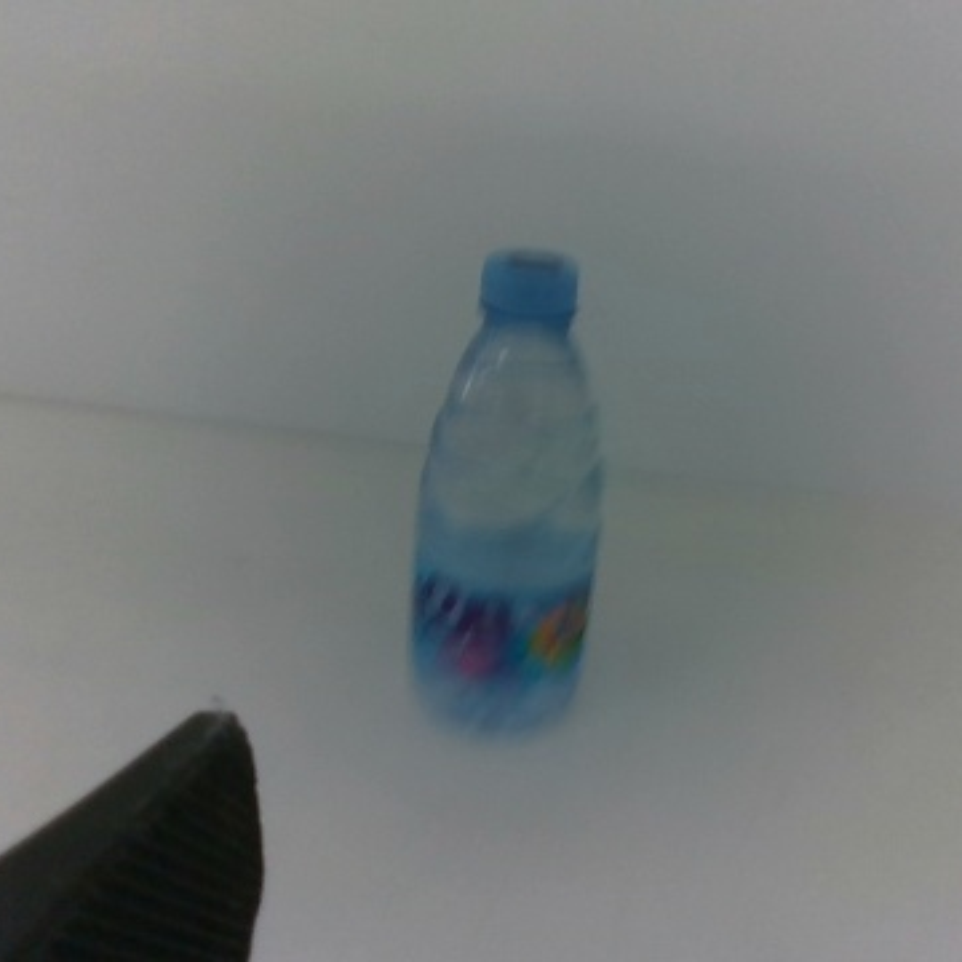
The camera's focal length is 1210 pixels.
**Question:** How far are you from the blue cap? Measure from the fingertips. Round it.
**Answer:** 28 centimeters

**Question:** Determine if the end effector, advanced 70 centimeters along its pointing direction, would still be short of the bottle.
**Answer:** no

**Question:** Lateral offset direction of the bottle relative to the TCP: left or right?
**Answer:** left

